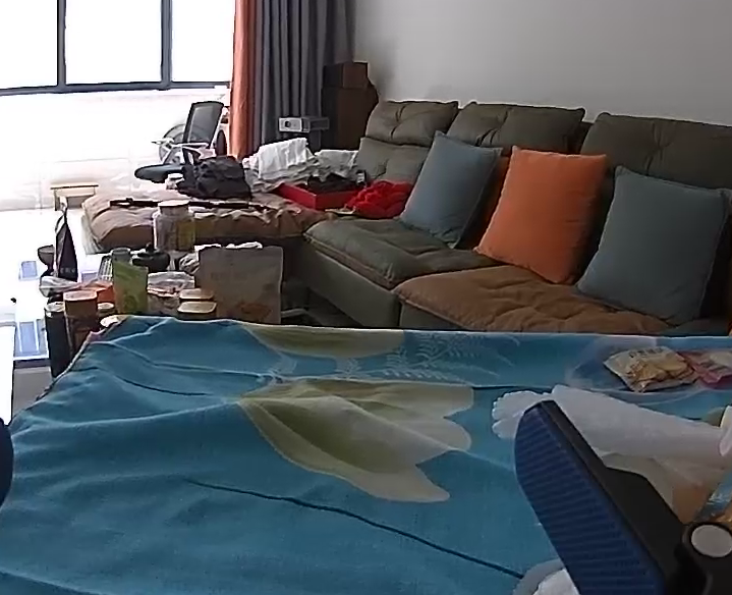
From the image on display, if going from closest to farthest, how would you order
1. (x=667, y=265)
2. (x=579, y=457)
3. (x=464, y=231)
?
1. (x=579, y=457)
2. (x=667, y=265)
3. (x=464, y=231)

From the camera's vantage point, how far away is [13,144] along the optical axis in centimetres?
378.7

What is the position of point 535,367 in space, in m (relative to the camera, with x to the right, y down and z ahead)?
(0.130, 0.054, 0.467)

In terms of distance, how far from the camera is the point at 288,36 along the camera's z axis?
3.702 m

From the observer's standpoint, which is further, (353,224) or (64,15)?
(64,15)

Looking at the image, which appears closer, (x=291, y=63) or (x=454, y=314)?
(x=454, y=314)

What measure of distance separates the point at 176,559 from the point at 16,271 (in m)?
3.330

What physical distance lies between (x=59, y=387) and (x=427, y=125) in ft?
8.640

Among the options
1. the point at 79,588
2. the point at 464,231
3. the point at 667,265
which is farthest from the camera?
the point at 464,231

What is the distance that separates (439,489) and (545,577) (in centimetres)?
8.2

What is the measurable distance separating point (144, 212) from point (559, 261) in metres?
1.634

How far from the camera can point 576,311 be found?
5.283 ft

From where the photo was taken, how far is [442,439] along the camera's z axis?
0.369 meters

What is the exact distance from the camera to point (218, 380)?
427mm

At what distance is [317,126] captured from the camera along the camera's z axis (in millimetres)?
3699

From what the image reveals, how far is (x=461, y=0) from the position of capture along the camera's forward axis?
2862mm

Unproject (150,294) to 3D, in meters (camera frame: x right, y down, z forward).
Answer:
(-0.421, -0.001, 1.179)

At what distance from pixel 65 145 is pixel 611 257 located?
12.266ft

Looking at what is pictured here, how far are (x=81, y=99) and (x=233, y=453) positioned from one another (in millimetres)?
4326

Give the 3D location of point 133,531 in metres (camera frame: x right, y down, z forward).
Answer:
(-0.104, 0.112, 0.264)

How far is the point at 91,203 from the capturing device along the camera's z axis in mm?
2840

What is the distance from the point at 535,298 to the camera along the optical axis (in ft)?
5.602

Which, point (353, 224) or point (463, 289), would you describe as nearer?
point (463, 289)
